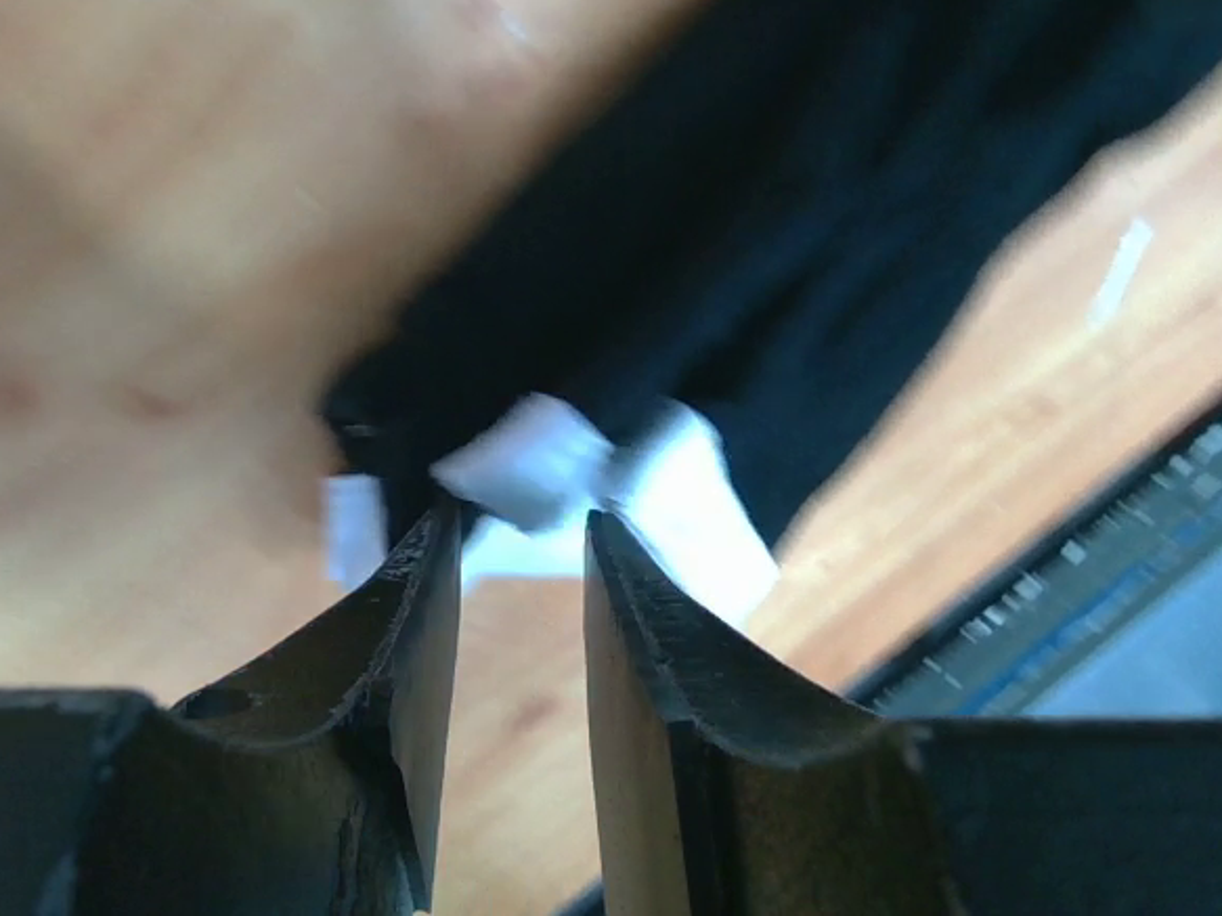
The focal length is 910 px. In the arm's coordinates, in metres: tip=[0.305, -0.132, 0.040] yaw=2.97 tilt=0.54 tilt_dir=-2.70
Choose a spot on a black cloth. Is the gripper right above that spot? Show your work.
Black cloth: pixel (732, 260)
Where the gripper would land: (520, 526)
Offset right in the picture ≈ 0.041 m
Offset up in the picture ≈ 0.037 m
Picture right, in the arm's axes = (cos(yaw), sin(yaw)) = (cos(2.97), sin(2.97)) = (-0.985, 0.171)
Picture up, in the arm's axes = (-sin(yaw), cos(yaw)) = (-0.171, -0.985)
Move = offset right × picture right + offset up × picture up = 0.041 × (-0.985, 0.171) + 0.037 × (-0.171, -0.985) = (-0.047, -0.029) m
New position = tip + move = (0.305, -0.132) + (-0.047, -0.029) = (0.258, -0.161) m
Distance to move = √((-0.047)² + (-0.029)²) = 0.055 m
Lined up (within 0.02 m)? 0.055 ≥ 0.02, so no
